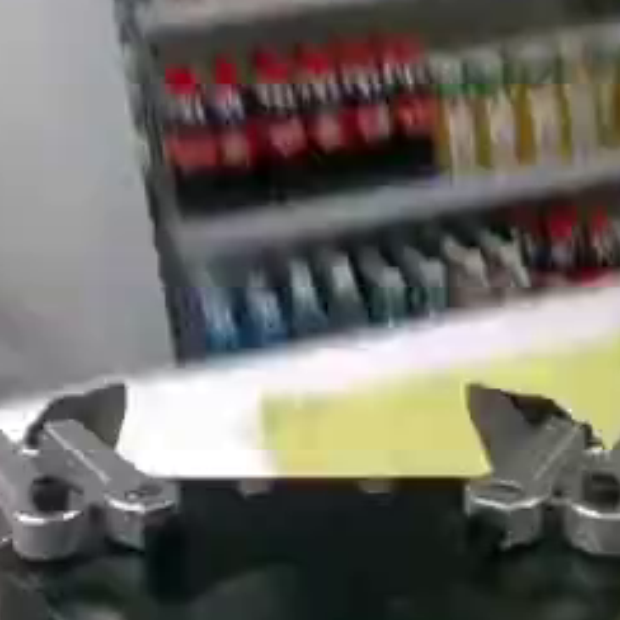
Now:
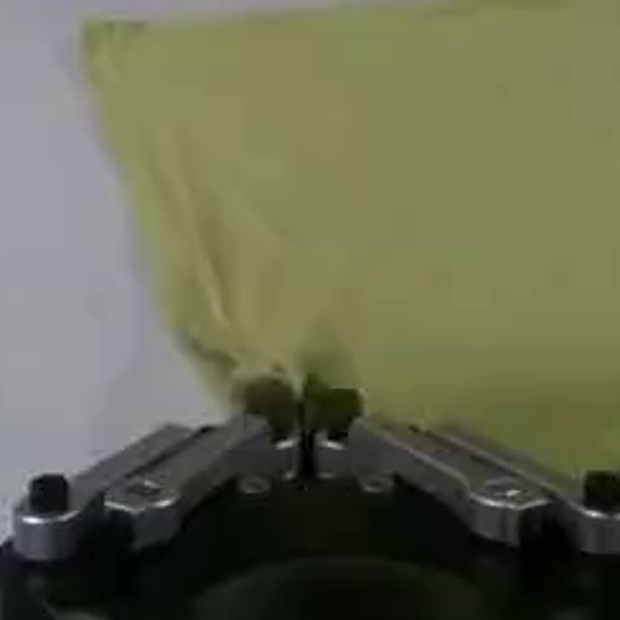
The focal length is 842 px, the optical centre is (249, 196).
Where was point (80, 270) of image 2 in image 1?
out of view
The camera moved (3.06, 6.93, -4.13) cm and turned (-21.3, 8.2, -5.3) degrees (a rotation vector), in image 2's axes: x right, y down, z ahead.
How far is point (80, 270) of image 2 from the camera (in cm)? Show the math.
Same point in image 1: out of view, so can't triangulate
Estimated depth ~ 34.1 cm
